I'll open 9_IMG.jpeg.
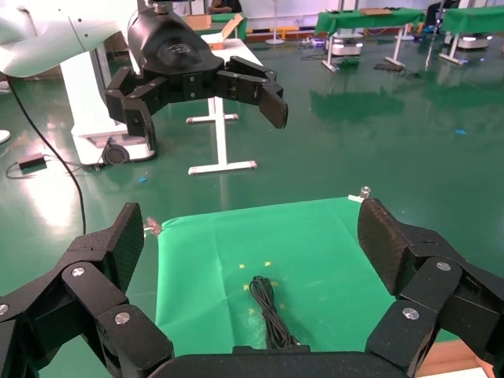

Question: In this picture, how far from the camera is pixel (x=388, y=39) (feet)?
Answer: 18.0 ft.

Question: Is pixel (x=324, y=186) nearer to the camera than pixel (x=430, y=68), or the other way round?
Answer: Pixel (x=324, y=186).

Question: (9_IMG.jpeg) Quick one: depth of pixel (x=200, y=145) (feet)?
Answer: 8.7 ft.

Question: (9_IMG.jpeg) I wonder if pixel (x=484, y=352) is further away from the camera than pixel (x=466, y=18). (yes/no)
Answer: No.

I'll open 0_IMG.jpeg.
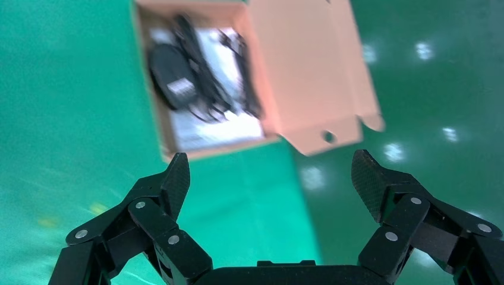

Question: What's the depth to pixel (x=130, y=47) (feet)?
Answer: 1.3 ft.

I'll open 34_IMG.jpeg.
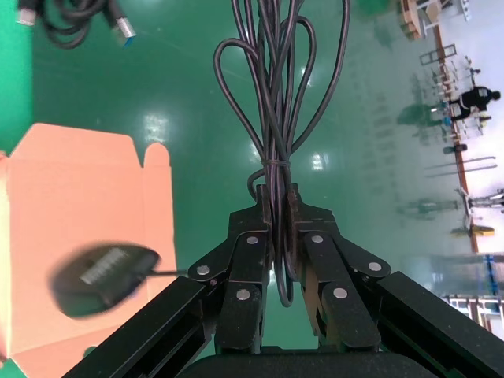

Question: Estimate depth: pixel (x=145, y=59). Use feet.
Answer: 2.1 ft.

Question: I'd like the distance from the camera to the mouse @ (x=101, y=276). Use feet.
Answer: 1.5 ft.

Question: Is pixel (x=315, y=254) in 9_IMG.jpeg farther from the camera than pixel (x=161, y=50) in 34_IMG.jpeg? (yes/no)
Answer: Yes.

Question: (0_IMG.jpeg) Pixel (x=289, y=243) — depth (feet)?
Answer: 1.5 ft.

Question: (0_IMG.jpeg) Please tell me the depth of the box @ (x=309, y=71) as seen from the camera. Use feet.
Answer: 1.5 ft.

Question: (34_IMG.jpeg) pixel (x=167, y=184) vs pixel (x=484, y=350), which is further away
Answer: Pixel (x=167, y=184).

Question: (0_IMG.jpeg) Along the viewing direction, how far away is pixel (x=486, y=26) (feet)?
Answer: 2.0 ft.

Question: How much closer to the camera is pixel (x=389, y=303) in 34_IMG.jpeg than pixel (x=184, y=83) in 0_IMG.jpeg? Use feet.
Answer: 1.0 ft.

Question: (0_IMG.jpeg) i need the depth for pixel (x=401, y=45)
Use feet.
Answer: 2.0 ft.

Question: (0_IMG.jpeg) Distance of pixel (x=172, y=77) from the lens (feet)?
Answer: 1.2 ft.

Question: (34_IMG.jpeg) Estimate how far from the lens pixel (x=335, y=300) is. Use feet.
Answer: 0.3 ft.

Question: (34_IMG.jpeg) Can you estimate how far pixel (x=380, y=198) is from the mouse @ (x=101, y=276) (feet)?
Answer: 5.1 ft.

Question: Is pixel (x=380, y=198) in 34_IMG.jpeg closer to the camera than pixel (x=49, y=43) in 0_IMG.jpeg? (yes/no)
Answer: No.

